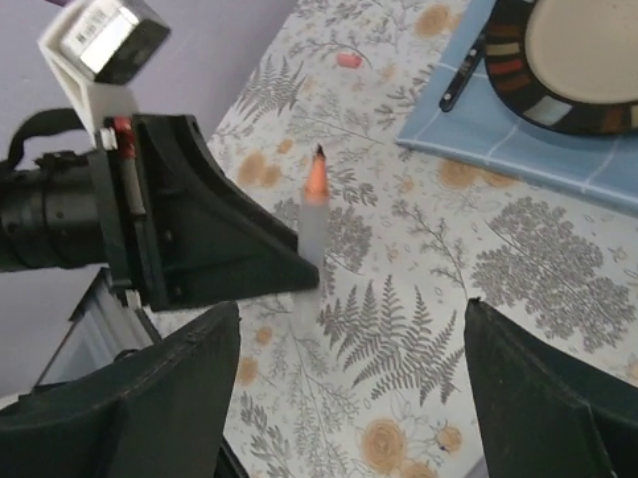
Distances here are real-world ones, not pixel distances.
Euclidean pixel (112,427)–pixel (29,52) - 64.3 cm.
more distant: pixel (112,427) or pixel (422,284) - Pixel (422,284).
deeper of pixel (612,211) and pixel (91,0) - Pixel (612,211).
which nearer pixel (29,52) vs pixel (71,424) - Pixel (71,424).
